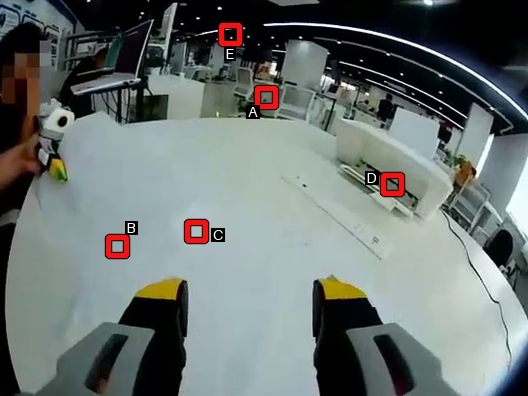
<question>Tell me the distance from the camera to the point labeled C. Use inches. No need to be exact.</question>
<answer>In this image, the depth of the point labeled C is roughly 11 inches.</answer>
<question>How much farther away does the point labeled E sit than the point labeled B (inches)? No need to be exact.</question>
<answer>With the point labeled B set to zero depth, the point labeled E sits at 168 inches.</answer>
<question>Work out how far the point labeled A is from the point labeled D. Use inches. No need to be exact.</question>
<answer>The 3D distance between the point labeled A and the point labeled D comes to 137 inches.</answer>
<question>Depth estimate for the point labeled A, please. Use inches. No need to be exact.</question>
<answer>Seen from the camera, the point labeled A lies at a depth of 138 inches.</answer>
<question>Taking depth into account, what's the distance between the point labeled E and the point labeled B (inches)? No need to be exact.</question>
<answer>The actual distance between the point labeled E and the point labeled B is close to 255 inches.</answer>
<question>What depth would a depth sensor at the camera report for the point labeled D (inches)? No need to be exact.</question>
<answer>Relative to the camera, the point labeled D sits at a depth of 23 inches.</answer>
